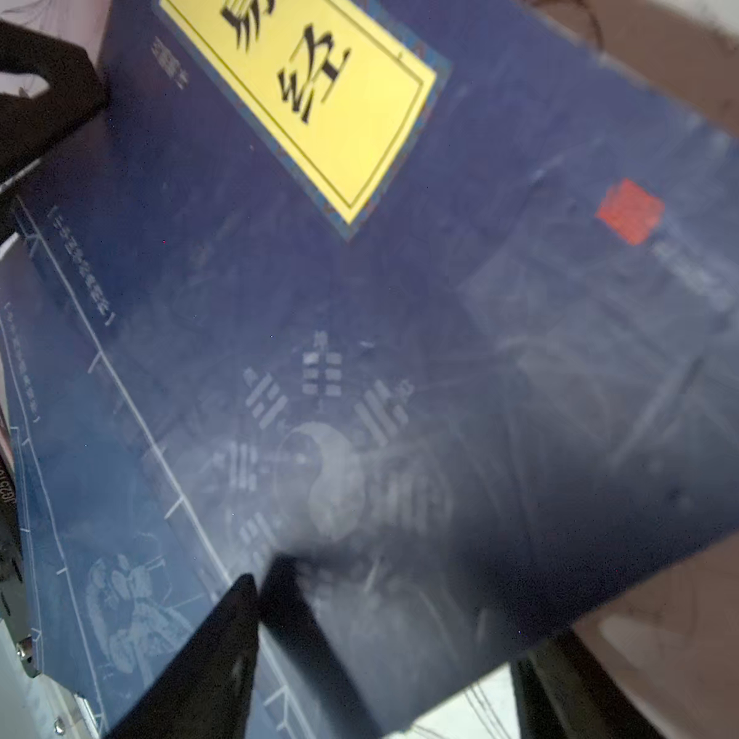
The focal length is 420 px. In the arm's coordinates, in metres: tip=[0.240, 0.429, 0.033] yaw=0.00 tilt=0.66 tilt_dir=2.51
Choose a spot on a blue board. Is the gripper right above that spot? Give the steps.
Blue board: pixel (321, 424)
Going straight down, the gripper lands at: (373, 597)
Offset right in the picture: about -0.009 m
Offset up in the picture: about 0.037 m
Picture right, in the arm's axes = (cos(yaw), sin(yaw)) = (cos(0.00), sin(0.00)) = (1.000, 0.000)
Picture up, in the arm's axes = (-sin(yaw), cos(yaw)) = (0.000, 1.000)
Move = offset right * picture right + offset up * picture up = -0.009 * (1.000, 0.000) + 0.037 * (0.000, 1.000) = (-0.009, 0.037) m
New position = tip + move = (0.240, 0.429) + (-0.009, 0.037) = (0.231, 0.466) m
Distance to move = sqrt((-0.009)^2 + 0.037^2) = 0.038 m
Lined up (within 0.02 m)? 0.038 >= 0.02, so no
